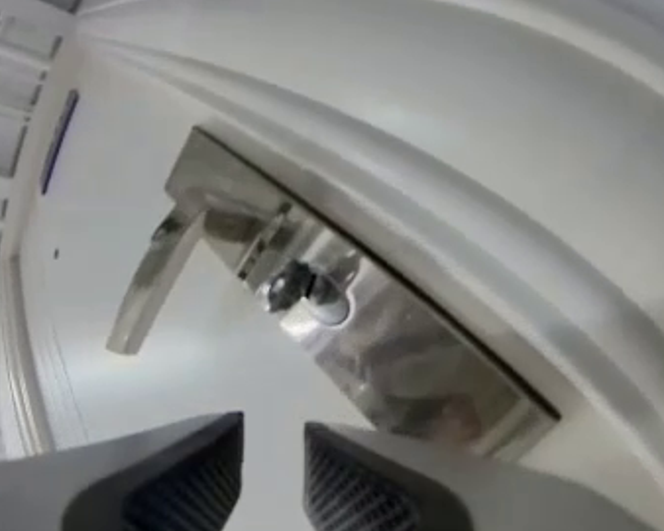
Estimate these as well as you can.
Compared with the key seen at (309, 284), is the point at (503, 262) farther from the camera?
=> no
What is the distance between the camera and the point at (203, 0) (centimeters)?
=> 18.4 cm
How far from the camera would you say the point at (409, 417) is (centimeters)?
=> 14.4 cm
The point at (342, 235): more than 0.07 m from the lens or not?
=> yes
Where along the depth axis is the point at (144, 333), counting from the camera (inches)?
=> 6.6 in
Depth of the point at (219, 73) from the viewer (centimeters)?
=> 19.0 cm
